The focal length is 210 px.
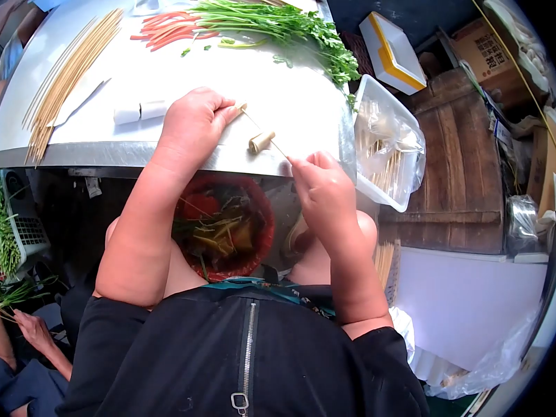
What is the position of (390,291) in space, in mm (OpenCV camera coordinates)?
(453, 328, 722)

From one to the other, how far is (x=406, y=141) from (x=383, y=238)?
0.63m

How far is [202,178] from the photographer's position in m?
0.51

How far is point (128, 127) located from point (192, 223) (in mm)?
313

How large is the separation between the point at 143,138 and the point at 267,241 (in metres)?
0.39

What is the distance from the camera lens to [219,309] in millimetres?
246

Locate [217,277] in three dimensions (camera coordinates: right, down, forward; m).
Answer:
(-0.147, 0.172, 0.497)

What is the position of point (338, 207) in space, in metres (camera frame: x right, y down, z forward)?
(0.070, 0.000, 0.237)

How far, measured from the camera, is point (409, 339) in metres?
0.60

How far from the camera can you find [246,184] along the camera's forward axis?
1.762 feet

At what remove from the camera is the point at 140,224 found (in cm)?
19.4

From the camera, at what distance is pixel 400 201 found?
546mm

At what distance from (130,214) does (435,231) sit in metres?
0.97

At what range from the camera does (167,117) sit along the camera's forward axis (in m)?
0.20

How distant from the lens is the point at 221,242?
558mm

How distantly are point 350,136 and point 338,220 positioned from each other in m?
0.18

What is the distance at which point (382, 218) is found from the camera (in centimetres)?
97.9

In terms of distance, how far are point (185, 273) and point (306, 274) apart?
0.850 ft

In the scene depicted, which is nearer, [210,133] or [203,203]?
[210,133]
